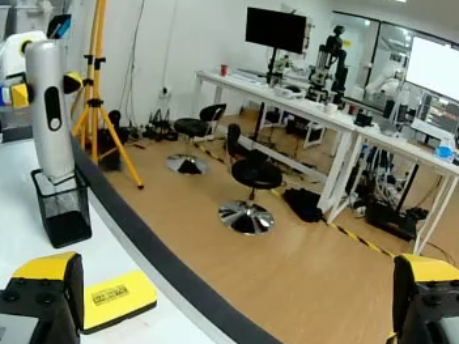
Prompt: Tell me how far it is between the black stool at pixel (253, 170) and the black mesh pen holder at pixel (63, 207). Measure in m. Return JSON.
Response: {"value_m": 1.389}

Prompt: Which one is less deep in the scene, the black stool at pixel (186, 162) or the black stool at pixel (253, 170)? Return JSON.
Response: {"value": "black stool at pixel (253, 170)"}

